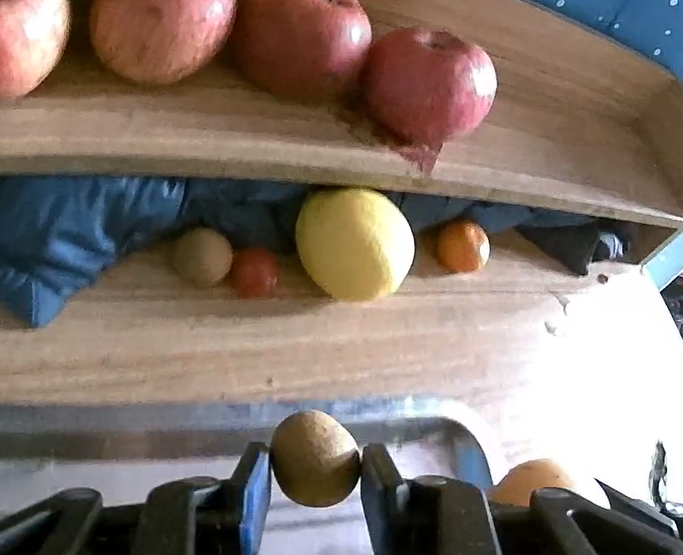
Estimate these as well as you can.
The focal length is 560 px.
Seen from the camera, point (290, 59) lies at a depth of 0.244 m.
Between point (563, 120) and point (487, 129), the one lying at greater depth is point (563, 120).
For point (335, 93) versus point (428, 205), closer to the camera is point (335, 93).
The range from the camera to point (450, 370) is 0.303 m.
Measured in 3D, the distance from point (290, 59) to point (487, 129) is 0.145 m.
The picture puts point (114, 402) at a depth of 0.223 m.
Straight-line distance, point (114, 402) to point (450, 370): 0.179 m.
